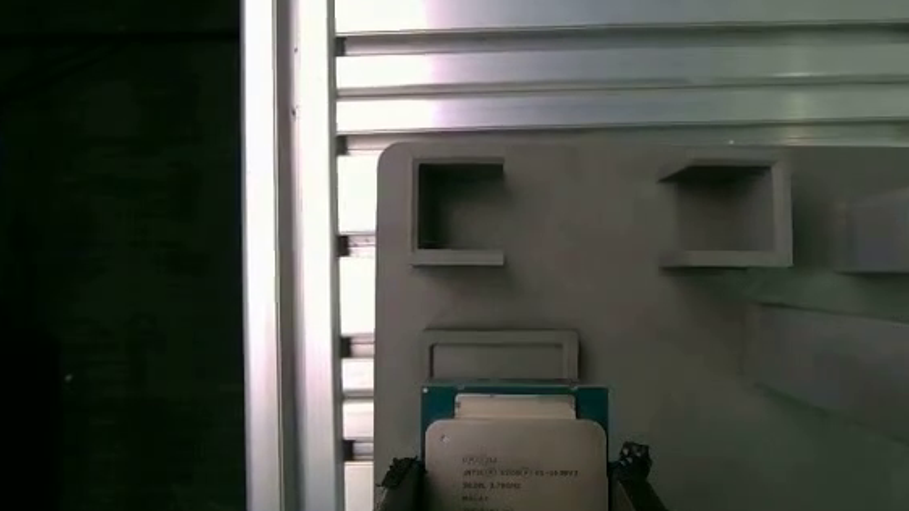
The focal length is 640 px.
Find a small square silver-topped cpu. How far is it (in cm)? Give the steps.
Location: (515, 482)
Edges: (427, 506), (607, 506)
Size in the image = 607 − 427 = 180 px
Physical size ≈ 4.2 cm
Depth = focal length × physical size / size in the image = 640 × 4.2 / 180 = 14.9 cm
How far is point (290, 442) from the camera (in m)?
0.25
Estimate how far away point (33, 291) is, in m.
1.09
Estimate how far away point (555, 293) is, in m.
0.24
